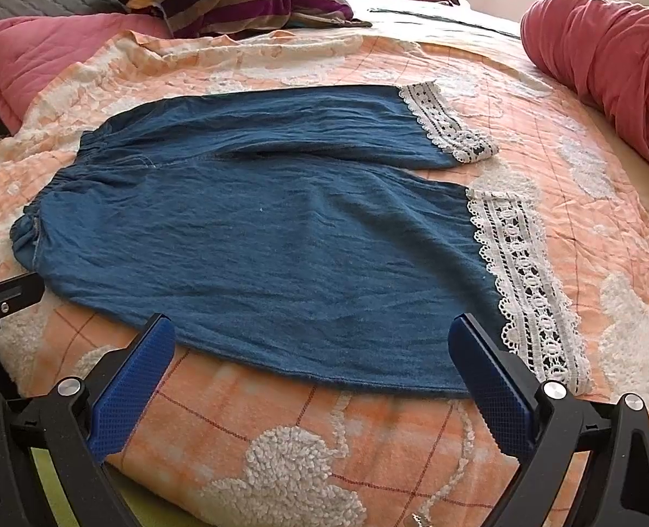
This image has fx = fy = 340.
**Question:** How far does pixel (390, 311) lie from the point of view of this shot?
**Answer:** about 20.4 cm

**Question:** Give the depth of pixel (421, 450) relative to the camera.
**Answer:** about 15.1 cm

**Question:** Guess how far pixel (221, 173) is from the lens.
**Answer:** about 29.9 cm

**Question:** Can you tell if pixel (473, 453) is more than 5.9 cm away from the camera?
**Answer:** yes

